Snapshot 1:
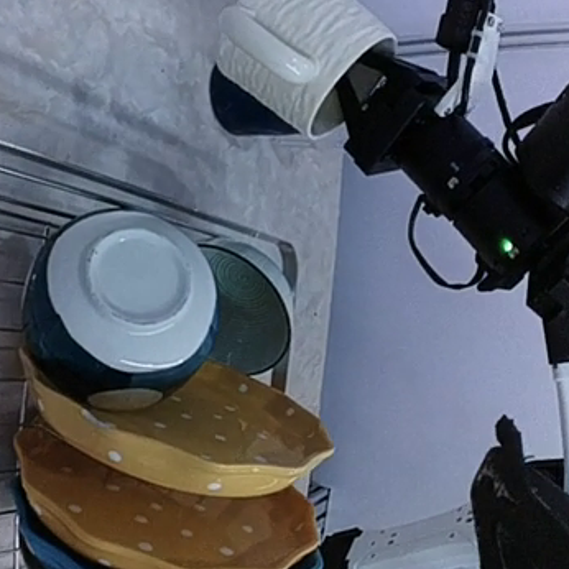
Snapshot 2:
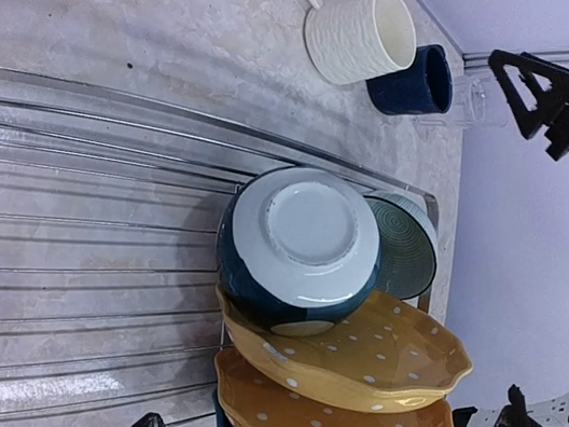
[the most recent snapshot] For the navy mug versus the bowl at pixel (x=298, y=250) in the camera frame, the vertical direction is up.
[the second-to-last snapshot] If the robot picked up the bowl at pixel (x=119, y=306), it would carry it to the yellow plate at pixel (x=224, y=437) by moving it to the right in the frame.
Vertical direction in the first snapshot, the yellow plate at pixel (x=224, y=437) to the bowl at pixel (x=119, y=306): up.
